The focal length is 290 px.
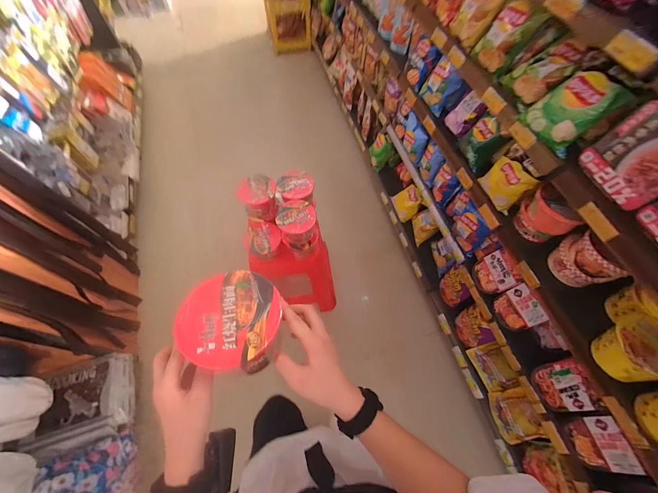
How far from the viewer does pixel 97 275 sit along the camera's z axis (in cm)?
116.8

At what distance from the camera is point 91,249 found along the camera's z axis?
116.3 centimetres

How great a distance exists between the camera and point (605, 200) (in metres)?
0.630

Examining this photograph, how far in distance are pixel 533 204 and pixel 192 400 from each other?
92.1 cm

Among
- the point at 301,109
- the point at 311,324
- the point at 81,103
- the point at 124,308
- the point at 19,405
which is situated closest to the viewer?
the point at 311,324

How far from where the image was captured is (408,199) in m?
1.490

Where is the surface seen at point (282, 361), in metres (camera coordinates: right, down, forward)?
(-0.058, 0.143, 0.354)

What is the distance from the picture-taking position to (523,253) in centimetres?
92.9

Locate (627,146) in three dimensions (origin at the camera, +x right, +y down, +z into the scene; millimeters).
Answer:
(620, -207, 592)

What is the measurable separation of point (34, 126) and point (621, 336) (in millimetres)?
2051

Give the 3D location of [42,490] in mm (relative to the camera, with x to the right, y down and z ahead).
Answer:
(-889, 758, 885)

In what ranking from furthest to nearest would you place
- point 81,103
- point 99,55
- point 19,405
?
1. point 99,55
2. point 81,103
3. point 19,405

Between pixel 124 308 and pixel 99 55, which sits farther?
pixel 99 55

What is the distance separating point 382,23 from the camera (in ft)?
4.567

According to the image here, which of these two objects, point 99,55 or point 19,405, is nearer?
point 19,405

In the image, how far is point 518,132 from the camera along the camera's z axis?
0.771 metres

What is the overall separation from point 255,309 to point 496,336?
1.027 metres

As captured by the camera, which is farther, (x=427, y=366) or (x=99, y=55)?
(x=99, y=55)

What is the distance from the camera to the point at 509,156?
0.861 metres

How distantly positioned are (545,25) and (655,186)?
50.4 cm

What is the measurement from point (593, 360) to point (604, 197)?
1.389 ft

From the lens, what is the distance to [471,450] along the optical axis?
1.219 metres

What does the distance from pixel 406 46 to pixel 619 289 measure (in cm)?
125.1
